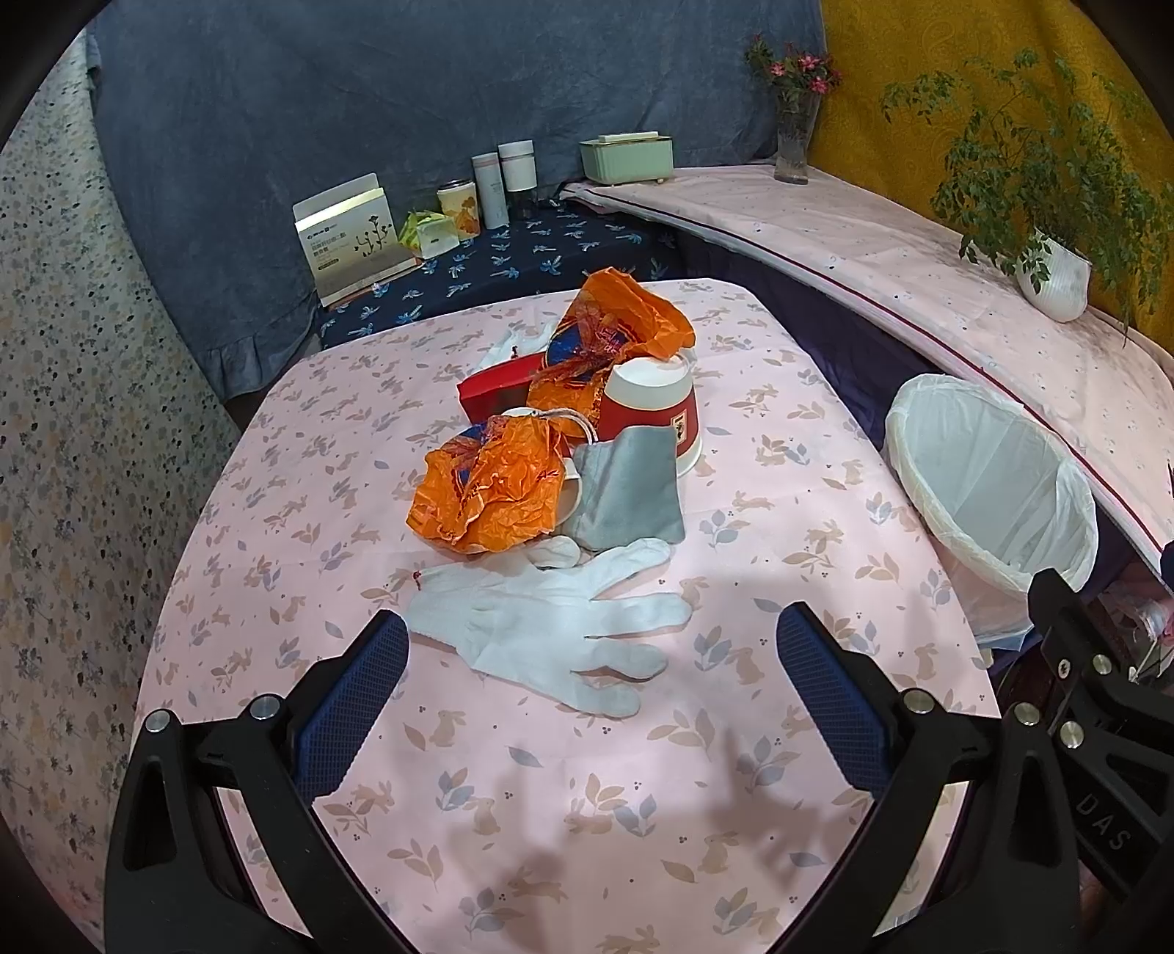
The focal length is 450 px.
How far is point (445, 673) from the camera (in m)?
0.241
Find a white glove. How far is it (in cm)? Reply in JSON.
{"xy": [523, 624], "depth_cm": 25.0}
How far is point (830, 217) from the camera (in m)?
0.679
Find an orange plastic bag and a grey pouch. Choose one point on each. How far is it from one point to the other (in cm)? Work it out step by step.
Orange plastic bag: at (613, 323), depth ≈ 29.5 cm
Grey pouch: at (629, 501), depth ≈ 27.6 cm
Offset across the image ≈ 12.0 cm
Depth offset = 29.5 - 27.6 = 1.9 cm
Total distance = √(offset across the image² + depth offset²) = √(12.0² + 1.9²) = 12.1 cm
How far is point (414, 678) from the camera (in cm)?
24.0
